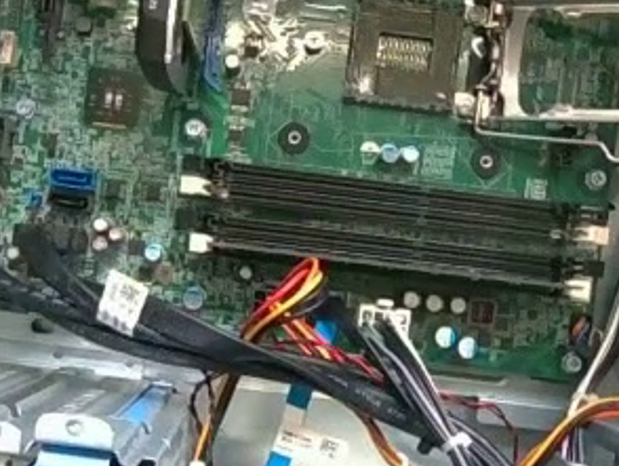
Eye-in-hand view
Prompt: Looking at this photo, what's the depth of point (234, 1)? (in m) Tell me briefly.
Response: Estimated at 0.330 m.

Prompt: So how far away from us is point (137, 334) in this picture? (in m) Tell me briefly.
Response: Close to 0.251 m.

Prompt: I need to know: is point (333, 157) over 0.8 m from the camera?
Response: no

Prompt: dist point (74, 292) to point (234, 1)? (in m) Tell me briefly.
Response: roughly 0.138 m

